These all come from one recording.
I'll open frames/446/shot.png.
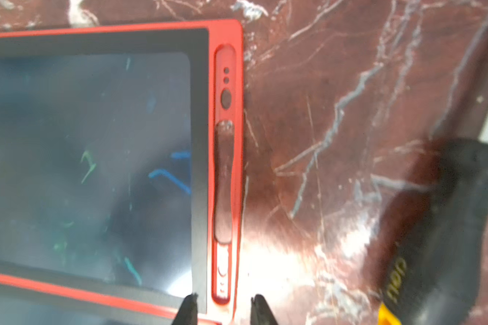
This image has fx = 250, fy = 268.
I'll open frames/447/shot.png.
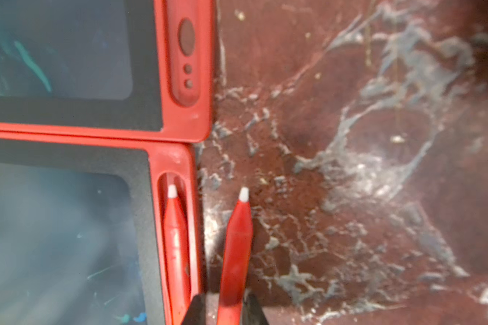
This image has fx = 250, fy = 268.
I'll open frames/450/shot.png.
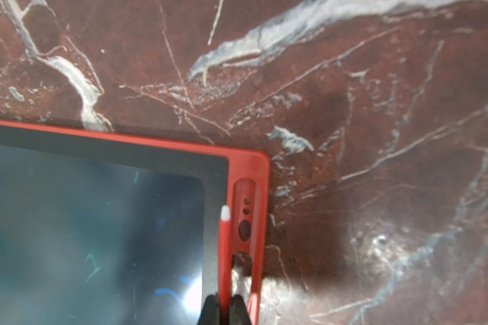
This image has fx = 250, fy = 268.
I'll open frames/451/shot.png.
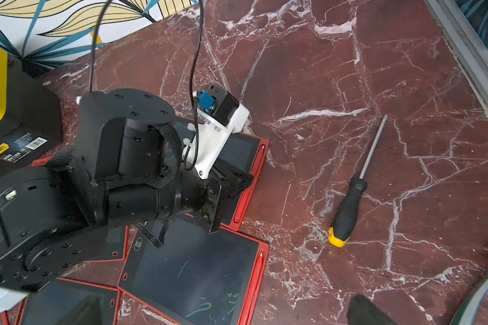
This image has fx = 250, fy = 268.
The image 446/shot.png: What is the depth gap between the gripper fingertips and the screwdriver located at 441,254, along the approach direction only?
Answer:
0.7 centimetres
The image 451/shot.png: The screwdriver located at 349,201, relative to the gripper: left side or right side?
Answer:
Right
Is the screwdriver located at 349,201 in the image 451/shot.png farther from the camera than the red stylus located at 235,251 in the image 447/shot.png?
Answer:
Yes
